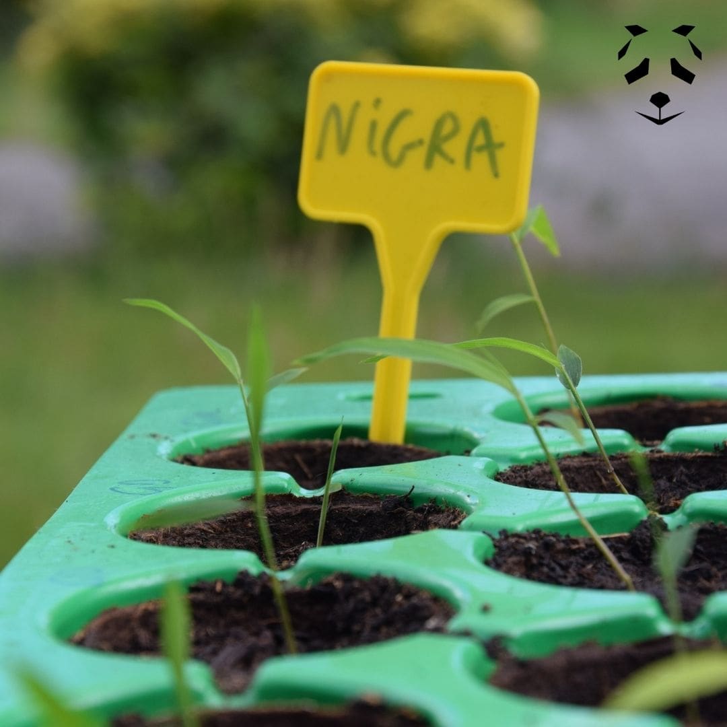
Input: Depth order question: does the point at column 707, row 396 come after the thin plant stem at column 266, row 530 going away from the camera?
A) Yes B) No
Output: A
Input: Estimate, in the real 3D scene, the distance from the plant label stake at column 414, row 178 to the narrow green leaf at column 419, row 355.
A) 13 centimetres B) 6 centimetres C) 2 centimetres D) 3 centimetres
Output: A
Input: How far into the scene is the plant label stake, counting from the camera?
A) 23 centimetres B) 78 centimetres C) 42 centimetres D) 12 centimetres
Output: C
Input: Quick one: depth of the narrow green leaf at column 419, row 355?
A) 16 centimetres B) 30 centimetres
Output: B
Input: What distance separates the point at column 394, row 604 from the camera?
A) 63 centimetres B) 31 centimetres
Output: B
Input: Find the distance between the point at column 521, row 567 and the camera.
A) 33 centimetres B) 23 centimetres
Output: A
